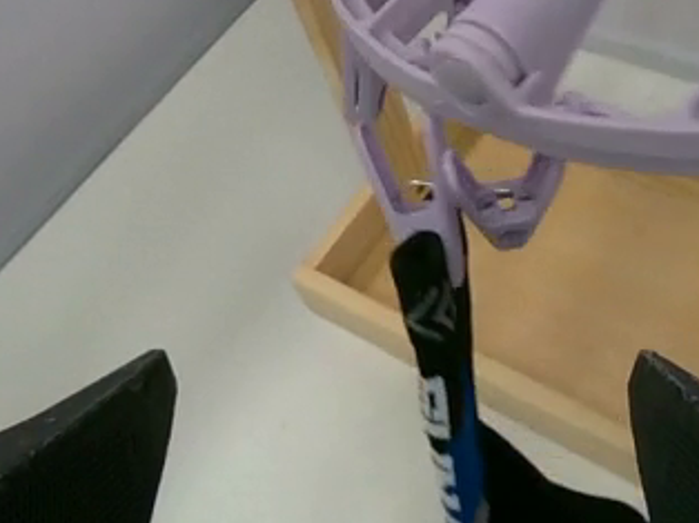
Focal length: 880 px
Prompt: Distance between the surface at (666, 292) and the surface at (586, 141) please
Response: ~0.450 metres

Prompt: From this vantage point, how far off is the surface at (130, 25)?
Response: The camera is 0.941 metres from the surface at (130, 25).

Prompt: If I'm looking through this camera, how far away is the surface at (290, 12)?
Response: Its depth is about 0.936 metres.

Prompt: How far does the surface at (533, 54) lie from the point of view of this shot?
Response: It's about 0.223 metres away.

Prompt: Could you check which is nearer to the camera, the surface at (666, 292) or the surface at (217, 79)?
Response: The surface at (666, 292), I think.

